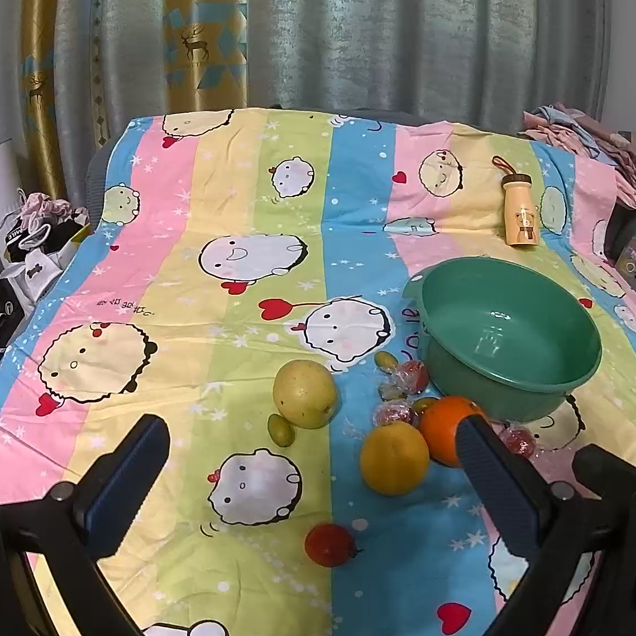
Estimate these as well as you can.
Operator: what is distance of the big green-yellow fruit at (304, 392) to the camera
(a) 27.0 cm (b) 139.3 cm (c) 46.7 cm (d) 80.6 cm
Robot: a
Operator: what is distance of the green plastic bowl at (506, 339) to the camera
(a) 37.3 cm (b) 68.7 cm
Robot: a
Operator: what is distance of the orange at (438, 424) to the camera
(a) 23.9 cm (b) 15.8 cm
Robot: a
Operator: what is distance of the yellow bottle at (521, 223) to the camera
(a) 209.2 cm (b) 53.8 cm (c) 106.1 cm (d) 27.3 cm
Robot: b
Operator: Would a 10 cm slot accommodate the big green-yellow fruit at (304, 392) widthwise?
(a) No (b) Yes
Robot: b
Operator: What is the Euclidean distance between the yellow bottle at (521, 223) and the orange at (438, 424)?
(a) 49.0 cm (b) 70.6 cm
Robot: a
